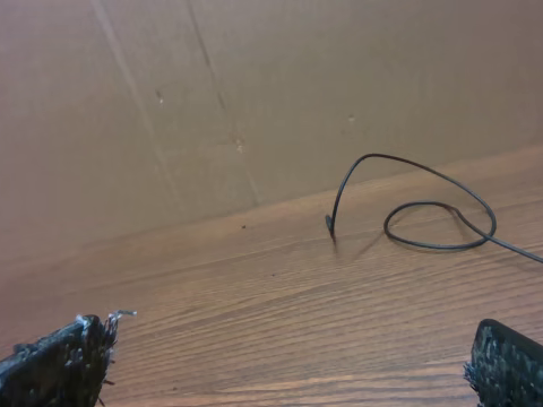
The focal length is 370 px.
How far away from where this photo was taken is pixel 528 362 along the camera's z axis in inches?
2.73

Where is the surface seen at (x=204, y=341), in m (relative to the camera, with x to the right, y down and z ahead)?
(-0.069, 0.145, 0.389)

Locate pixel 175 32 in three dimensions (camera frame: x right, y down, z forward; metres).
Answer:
(-0.144, -0.260, 0.563)

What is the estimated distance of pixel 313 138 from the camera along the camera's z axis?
60.2 centimetres

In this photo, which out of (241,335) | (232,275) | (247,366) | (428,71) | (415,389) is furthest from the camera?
(428,71)

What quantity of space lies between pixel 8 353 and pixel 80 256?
9.69 inches

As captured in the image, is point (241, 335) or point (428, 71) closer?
point (241, 335)

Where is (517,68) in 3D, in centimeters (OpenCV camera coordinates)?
(36.0, -19.8, 50.8)

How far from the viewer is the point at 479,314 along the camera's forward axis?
0.998 feet

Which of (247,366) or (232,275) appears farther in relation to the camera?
(232,275)

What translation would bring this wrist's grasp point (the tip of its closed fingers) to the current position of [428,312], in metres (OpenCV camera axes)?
(0.137, 0.065, 0.230)

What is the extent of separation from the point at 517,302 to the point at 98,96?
0.650 m

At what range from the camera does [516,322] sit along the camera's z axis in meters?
0.284

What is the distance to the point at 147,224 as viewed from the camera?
28.45 inches

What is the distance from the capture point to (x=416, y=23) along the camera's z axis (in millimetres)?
504

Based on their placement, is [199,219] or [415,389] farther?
[199,219]

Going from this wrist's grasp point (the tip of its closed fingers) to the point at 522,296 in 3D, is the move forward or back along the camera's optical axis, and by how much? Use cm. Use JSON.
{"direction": "forward", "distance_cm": 20.9}

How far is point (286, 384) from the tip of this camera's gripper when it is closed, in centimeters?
24.3

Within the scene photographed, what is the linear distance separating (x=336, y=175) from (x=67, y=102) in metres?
0.471

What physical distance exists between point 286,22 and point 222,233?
13.34 inches

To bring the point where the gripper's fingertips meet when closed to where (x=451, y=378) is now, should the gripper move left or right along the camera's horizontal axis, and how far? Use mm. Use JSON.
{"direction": "right", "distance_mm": 128}

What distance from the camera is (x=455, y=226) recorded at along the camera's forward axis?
16.63 inches

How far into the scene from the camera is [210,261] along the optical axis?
1.769 feet

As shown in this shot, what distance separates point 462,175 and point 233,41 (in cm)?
39.7

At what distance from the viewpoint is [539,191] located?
1.410ft

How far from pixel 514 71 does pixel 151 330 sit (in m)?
0.608

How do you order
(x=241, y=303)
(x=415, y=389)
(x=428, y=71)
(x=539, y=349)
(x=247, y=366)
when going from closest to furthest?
(x=539, y=349) < (x=415, y=389) < (x=247, y=366) < (x=241, y=303) < (x=428, y=71)
